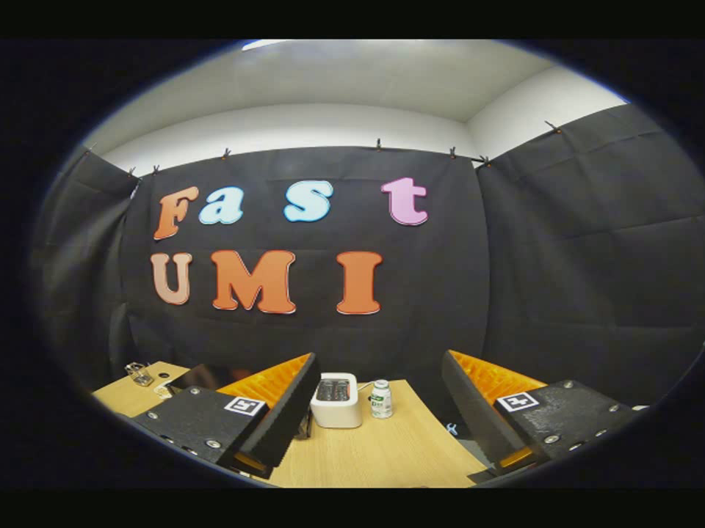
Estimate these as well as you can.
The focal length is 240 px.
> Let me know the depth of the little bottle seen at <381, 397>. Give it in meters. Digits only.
0.528
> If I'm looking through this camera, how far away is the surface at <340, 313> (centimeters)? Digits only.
86.0
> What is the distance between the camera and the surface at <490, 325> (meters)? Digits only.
0.879
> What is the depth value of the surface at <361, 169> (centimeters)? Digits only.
93.6
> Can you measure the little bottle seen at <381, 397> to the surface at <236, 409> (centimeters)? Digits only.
57.4
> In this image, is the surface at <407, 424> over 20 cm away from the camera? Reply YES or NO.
YES.
